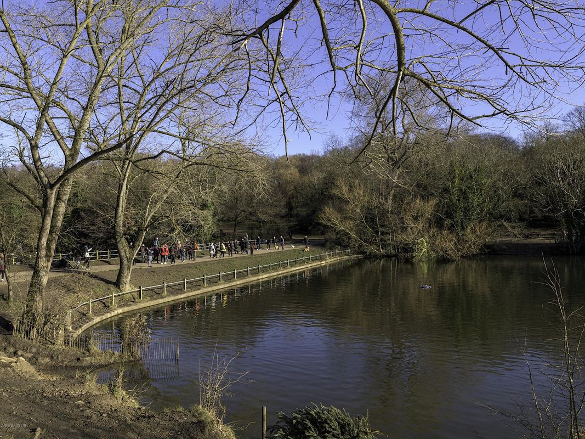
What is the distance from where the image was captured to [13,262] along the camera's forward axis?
1912 centimetres

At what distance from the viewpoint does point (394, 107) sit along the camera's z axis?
11.4 feet

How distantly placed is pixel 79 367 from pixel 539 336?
46.5 feet

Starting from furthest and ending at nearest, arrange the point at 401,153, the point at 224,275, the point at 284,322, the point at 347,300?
the point at 224,275
the point at 347,300
the point at 284,322
the point at 401,153

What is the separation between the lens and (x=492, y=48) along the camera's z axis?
11.2 feet

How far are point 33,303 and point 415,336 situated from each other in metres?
11.8

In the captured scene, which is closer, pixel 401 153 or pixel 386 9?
pixel 386 9

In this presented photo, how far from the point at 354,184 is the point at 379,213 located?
3.65 meters

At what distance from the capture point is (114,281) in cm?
2257

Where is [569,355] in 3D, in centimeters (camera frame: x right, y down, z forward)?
(309, 152, 540)

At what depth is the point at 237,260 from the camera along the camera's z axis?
34861mm

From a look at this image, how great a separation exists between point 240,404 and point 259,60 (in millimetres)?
7732

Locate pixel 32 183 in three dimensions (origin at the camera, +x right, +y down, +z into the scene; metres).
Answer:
(-12.83, -1.77, 23.58)

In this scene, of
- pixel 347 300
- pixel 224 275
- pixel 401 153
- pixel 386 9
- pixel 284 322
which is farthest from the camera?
pixel 224 275

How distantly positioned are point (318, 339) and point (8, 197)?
12488 mm

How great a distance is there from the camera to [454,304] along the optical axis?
2187 cm

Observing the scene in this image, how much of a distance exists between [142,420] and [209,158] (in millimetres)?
7247

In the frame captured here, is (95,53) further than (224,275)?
No

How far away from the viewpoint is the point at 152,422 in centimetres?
769

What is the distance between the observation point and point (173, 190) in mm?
19989

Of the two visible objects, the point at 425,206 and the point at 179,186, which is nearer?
the point at 179,186

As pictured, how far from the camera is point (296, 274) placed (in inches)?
1338

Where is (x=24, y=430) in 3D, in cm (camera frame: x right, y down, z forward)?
(-331, 261, 591)
